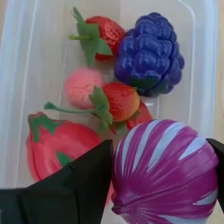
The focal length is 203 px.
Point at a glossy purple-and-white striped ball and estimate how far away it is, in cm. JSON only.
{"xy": [164, 166], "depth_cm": 7.9}
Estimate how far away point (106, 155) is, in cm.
8.7
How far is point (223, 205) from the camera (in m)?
0.085
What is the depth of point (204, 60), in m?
0.185
